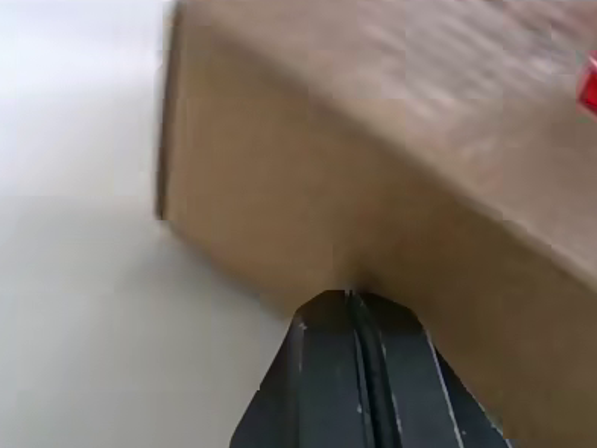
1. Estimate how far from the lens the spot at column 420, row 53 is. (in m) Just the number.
0.085
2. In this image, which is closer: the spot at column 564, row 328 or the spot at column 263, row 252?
spot at column 564, row 328
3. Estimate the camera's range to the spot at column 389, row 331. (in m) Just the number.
0.073
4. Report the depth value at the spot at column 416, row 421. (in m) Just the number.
0.060
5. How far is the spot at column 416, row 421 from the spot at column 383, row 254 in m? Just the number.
0.027
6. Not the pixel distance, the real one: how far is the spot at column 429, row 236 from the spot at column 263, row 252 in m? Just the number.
0.032
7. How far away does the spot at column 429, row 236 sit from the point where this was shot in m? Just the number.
0.077
